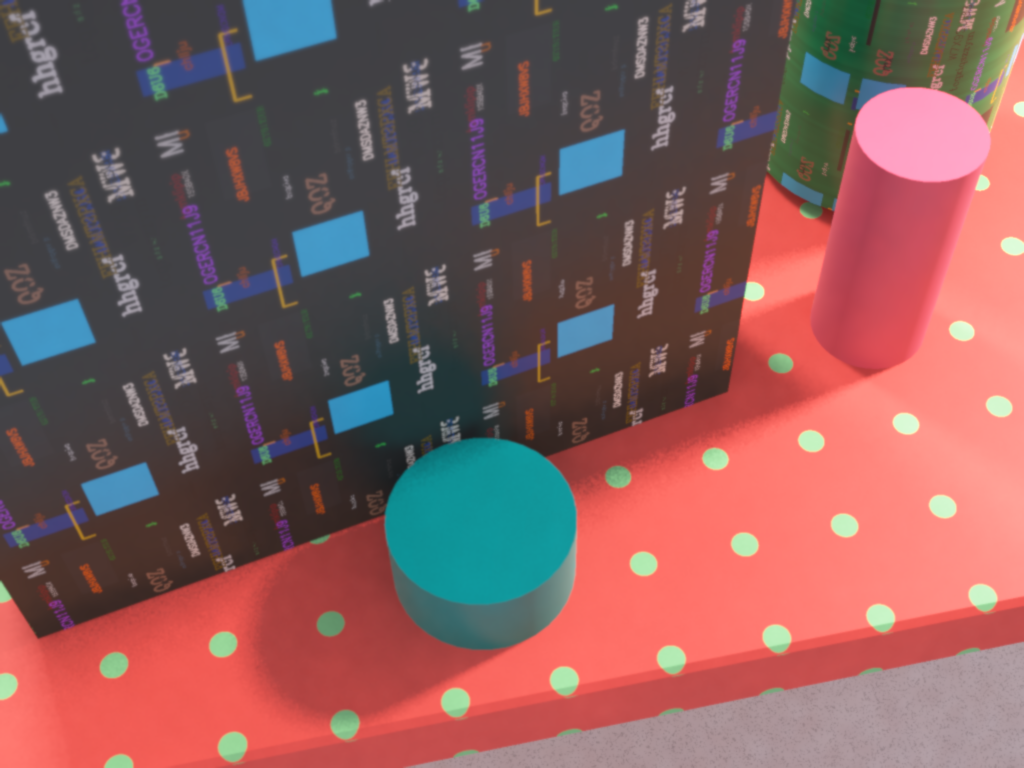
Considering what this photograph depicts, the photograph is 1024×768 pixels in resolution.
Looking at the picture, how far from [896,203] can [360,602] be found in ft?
0.604

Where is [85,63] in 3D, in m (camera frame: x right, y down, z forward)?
(-0.077, -0.058, 0.261)

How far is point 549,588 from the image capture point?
0.381 m

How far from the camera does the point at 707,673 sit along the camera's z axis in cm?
39.4

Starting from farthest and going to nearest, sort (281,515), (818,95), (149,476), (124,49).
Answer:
(818,95), (281,515), (149,476), (124,49)

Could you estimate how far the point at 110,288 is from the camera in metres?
0.306

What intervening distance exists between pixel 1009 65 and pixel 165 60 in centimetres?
28.5

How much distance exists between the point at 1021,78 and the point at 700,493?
0.219m

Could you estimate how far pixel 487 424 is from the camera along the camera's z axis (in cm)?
40.4

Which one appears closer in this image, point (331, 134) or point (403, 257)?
point (331, 134)

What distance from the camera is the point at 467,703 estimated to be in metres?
0.385

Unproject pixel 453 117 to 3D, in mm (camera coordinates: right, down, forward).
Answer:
(-13, -57, 307)

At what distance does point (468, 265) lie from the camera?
1.139 ft

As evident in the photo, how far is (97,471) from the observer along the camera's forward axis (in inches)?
13.86

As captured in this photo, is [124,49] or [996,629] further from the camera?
[996,629]

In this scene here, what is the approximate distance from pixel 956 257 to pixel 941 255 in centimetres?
7.0

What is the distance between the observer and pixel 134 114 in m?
0.274
